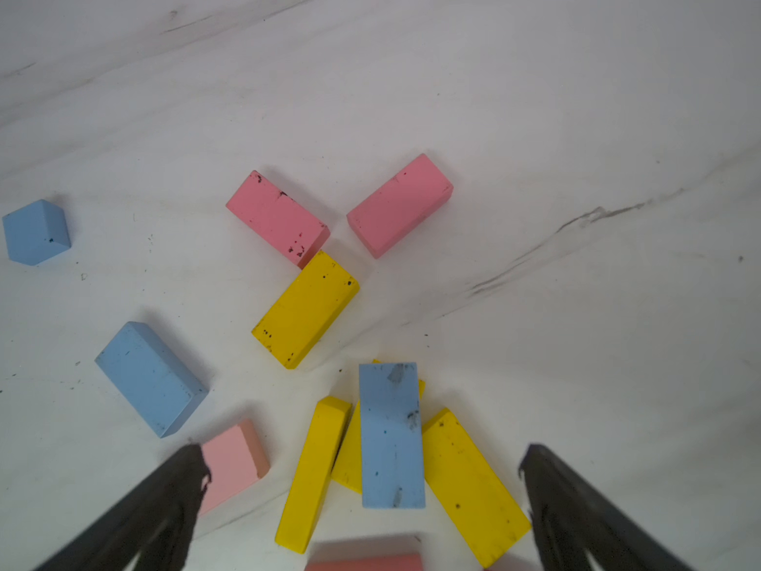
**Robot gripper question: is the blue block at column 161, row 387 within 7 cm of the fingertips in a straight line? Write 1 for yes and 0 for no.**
0

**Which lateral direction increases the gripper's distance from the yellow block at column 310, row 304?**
Right.

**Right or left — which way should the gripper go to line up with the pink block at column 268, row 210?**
Left.

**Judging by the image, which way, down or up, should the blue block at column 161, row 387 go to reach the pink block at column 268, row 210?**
Up.

